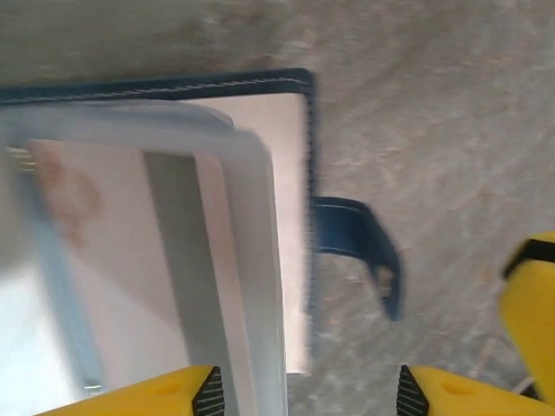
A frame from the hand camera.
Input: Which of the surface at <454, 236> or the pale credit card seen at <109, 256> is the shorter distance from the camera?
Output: The pale credit card seen at <109, 256>.
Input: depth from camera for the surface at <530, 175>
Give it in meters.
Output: 0.272 meters.
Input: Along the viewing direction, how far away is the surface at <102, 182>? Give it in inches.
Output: 4.7 inches.
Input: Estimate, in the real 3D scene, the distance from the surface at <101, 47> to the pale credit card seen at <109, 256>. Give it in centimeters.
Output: 5.5 centimeters.
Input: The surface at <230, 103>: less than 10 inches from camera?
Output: Yes.
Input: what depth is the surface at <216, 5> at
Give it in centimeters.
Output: 12.6 centimeters.
